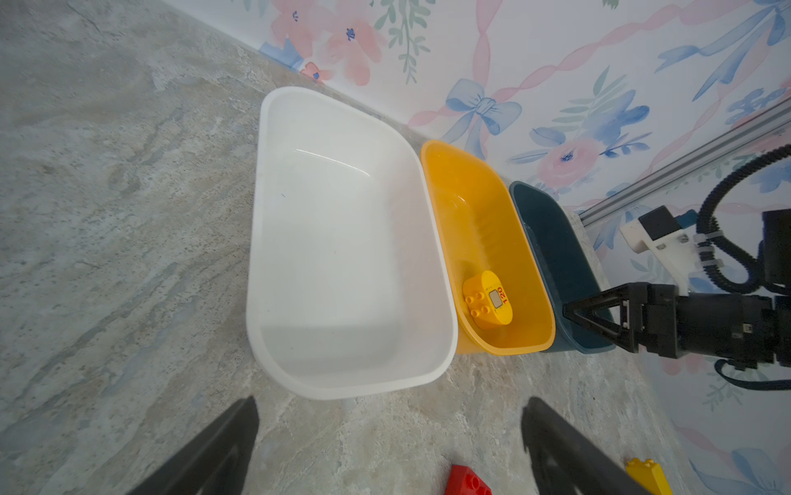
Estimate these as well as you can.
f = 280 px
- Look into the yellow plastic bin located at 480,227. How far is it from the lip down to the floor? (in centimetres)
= 6.3
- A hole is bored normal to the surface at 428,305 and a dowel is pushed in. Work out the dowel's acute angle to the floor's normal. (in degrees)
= 86
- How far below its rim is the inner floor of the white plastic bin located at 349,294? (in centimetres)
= 6.3
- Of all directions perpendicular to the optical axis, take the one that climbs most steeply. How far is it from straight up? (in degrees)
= 46
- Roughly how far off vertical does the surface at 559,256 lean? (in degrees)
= 3
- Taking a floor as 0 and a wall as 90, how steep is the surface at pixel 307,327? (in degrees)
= 0
